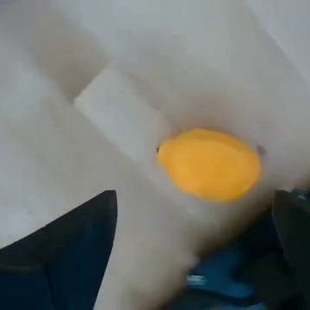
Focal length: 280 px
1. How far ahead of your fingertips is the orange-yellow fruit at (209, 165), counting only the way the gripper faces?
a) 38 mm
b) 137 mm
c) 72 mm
c
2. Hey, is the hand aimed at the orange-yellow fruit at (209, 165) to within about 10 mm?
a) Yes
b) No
b
